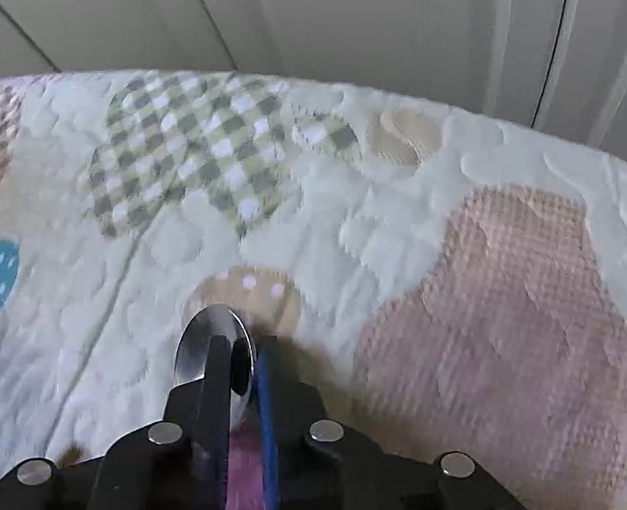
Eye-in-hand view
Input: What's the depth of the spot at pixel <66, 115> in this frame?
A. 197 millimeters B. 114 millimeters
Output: A
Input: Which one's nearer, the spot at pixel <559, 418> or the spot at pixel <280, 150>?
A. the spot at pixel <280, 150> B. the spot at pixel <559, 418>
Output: B
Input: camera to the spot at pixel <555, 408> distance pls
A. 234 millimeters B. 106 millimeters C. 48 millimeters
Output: B
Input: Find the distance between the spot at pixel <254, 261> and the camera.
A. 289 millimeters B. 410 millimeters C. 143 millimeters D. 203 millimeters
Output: C
